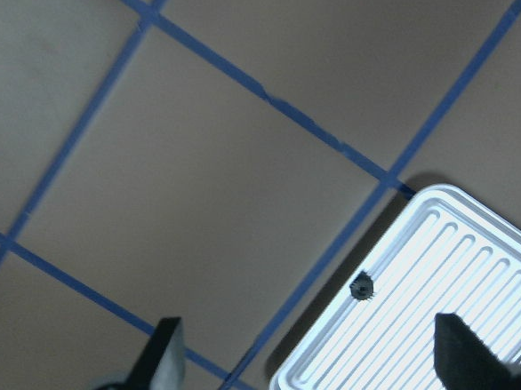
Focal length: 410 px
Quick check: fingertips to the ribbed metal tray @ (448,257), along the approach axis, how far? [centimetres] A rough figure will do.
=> 20 centimetres.
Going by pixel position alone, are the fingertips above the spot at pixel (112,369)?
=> Yes.
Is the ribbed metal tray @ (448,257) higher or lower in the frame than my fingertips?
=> Higher.
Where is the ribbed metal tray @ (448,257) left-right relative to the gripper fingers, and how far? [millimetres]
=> 141 millimetres to the right.
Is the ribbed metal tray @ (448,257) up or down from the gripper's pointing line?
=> Down.
